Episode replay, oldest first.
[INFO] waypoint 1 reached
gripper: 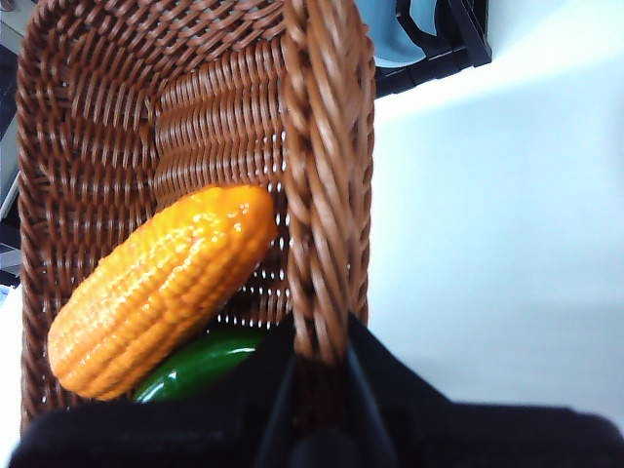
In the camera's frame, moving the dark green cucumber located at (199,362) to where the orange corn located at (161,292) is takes 1.1 centimeters to the left, 2.7 centimeters up and 0.7 centimeters back.
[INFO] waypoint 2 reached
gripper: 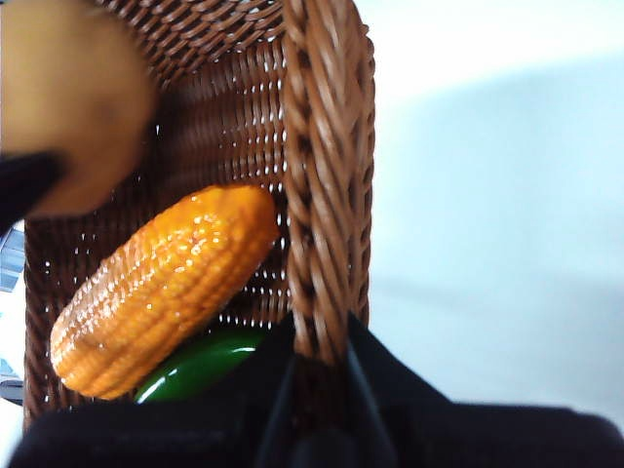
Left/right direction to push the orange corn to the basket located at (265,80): right.
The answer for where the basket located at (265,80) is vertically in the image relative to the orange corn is up.
